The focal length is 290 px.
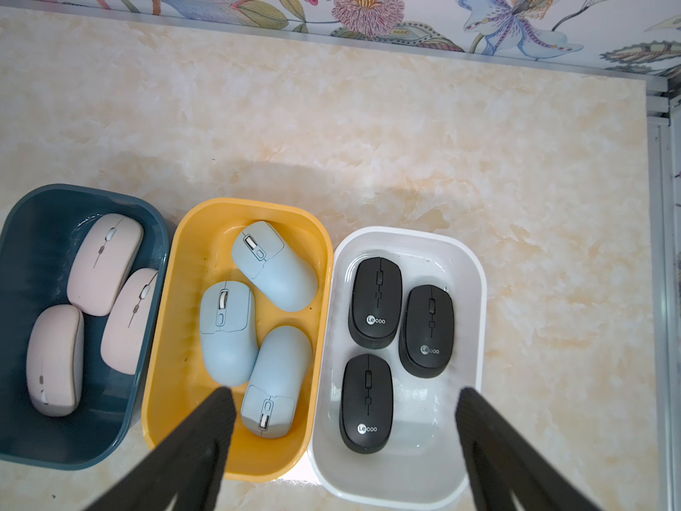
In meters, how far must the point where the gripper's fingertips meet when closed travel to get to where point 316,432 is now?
0.222

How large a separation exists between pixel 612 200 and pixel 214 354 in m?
0.525

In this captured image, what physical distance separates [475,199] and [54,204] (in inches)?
18.90

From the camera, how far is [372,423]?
307 millimetres

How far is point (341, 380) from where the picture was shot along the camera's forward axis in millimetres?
340

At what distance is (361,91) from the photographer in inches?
14.92

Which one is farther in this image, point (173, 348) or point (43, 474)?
point (43, 474)

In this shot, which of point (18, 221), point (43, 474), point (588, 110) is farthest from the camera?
point (588, 110)

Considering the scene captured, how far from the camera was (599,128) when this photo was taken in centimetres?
37.7

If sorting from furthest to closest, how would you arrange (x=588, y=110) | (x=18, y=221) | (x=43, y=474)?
(x=588, y=110)
(x=43, y=474)
(x=18, y=221)

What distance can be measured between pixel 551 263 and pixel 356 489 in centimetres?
33.5

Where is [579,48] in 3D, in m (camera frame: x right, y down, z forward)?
(0.333, -0.268, 0.381)

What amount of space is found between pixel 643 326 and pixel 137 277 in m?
0.613

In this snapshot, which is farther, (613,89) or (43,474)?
(613,89)

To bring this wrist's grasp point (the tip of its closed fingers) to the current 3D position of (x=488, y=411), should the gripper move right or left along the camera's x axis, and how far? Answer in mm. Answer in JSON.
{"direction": "right", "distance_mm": 43}

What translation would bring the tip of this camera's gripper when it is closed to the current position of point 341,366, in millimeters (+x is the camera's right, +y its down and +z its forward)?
(-1, 73, 245)

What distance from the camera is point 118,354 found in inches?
12.18

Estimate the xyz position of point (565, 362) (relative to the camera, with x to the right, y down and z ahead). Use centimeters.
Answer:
(28.0, 12.3, 35.1)

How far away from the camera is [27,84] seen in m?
0.370

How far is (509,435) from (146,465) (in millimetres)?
90

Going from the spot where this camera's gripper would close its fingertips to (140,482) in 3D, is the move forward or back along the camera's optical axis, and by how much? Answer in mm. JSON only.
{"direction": "back", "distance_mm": 36}

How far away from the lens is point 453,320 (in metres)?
0.329

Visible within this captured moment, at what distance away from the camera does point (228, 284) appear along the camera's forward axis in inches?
12.95

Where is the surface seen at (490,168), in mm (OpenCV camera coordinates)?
(199, -108, 371)

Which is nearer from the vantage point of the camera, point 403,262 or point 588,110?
point 403,262

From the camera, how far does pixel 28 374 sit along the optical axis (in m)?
0.310

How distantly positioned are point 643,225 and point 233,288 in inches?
20.83
